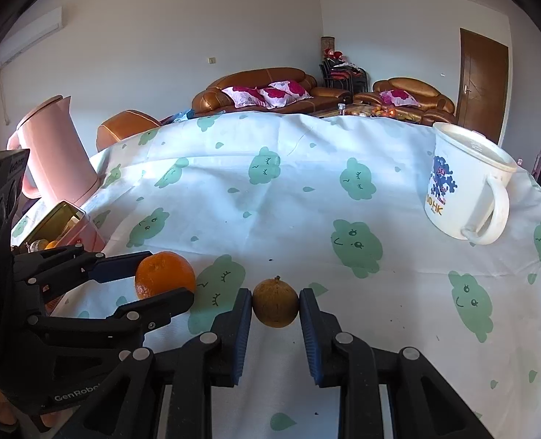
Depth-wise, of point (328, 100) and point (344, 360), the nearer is point (344, 360).
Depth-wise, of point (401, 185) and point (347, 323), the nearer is point (347, 323).
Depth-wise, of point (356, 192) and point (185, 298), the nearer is point (185, 298).
